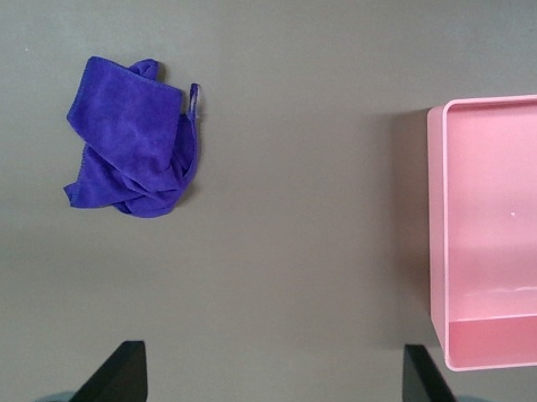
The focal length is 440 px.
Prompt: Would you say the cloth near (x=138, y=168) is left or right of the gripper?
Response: left

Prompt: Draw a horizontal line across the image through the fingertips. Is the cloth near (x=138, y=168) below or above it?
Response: above

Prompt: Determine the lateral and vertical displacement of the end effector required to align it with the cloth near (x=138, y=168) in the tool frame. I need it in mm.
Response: 199 left; 46 up

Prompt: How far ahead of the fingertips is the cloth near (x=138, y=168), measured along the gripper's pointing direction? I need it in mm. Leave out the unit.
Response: 396

